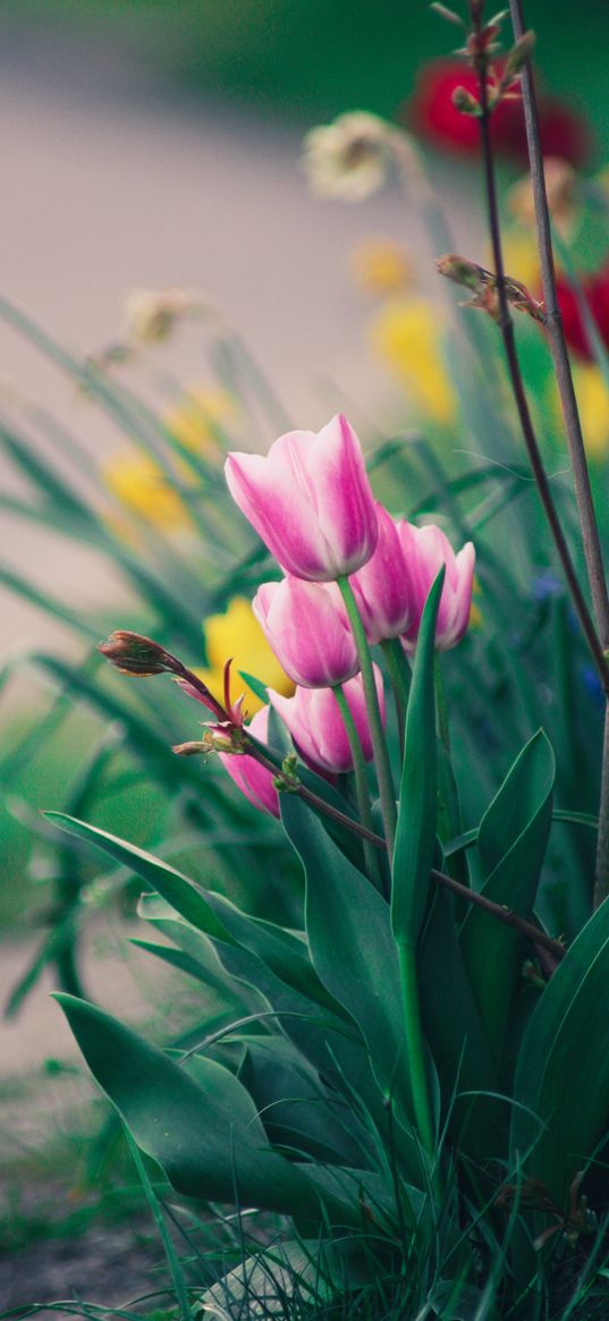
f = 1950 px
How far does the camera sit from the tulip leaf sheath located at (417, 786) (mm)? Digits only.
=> 654
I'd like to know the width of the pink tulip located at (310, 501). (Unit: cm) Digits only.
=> 5.1
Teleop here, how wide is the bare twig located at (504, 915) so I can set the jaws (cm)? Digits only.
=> 0.5
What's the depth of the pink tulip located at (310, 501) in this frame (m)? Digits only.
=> 0.667
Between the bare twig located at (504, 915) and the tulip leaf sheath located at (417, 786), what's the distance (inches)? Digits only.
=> 2.5
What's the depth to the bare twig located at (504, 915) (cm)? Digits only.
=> 68.2
